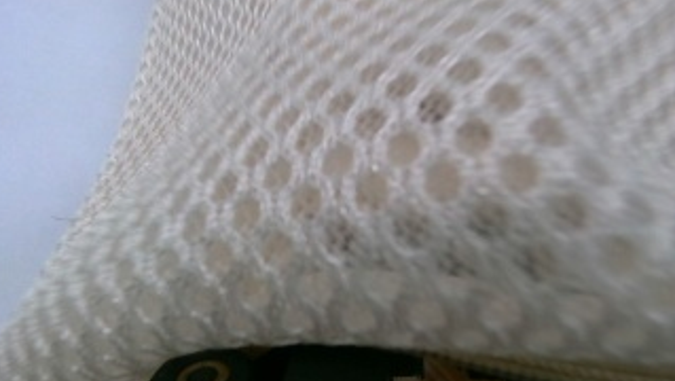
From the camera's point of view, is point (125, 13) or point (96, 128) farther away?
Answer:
Point (125, 13).
